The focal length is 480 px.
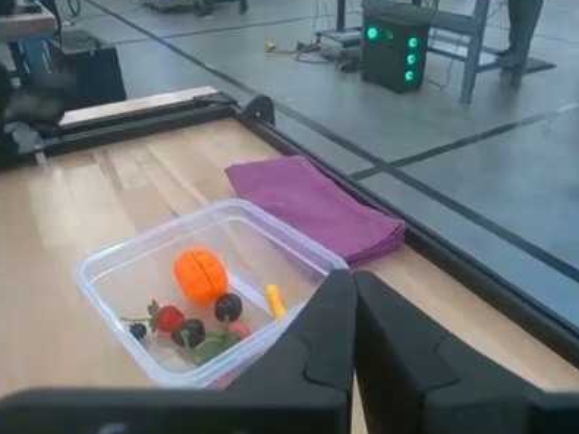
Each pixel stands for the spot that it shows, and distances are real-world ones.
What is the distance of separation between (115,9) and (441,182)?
503.8cm

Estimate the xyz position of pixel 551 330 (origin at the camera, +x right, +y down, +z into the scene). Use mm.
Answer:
(221, 96, 389)

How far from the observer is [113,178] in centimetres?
66.0

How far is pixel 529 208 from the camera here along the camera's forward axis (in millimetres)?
2170

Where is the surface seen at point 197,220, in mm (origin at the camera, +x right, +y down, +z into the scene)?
(-86, 3, 449)

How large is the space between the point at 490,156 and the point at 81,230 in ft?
8.23

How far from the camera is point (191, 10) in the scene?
5824 mm

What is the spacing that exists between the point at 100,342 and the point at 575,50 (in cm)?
516.8

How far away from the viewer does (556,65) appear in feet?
13.18

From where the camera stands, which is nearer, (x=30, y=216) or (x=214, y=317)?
(x=214, y=317)

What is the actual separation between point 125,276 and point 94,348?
0.212ft

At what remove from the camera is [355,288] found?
92 mm

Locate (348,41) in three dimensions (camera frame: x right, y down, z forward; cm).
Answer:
(50.3, -148.9, 401.3)

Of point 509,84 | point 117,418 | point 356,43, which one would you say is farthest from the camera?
point 356,43

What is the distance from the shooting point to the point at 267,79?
379.6 cm

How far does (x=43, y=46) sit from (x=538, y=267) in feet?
6.79

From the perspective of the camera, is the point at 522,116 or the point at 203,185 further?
the point at 522,116

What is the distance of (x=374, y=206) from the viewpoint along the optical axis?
0.55 metres

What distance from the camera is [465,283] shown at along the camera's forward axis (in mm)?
453

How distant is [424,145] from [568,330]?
2476 millimetres

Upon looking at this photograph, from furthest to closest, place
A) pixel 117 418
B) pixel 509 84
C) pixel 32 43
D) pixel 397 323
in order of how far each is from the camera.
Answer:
pixel 509 84
pixel 32 43
pixel 397 323
pixel 117 418

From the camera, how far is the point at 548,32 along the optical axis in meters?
4.84
